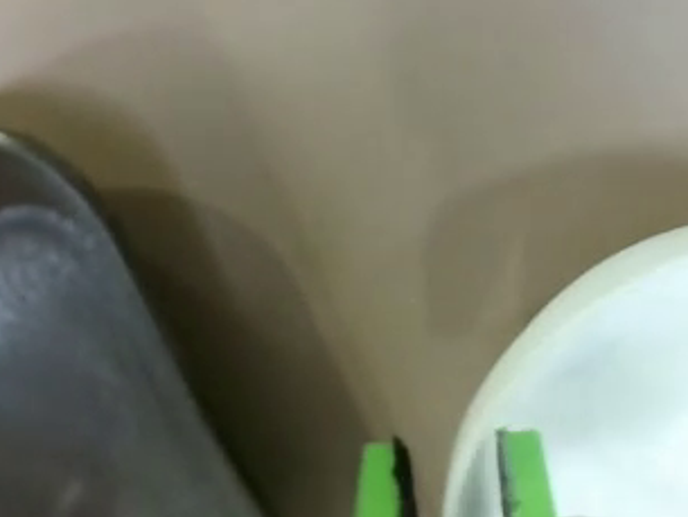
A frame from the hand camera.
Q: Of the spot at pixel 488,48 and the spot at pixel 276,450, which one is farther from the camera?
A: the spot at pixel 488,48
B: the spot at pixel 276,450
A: B: the spot at pixel 276,450
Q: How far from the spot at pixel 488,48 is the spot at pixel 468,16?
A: 7mm
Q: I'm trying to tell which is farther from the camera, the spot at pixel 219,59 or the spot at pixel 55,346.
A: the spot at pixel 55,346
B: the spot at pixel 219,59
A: A: the spot at pixel 55,346
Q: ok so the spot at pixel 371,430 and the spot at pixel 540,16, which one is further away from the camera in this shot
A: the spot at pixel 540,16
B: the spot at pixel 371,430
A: B: the spot at pixel 371,430
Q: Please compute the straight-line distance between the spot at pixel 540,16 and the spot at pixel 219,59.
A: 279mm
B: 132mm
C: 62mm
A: C: 62mm
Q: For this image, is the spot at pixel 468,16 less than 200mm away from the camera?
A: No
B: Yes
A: B: Yes
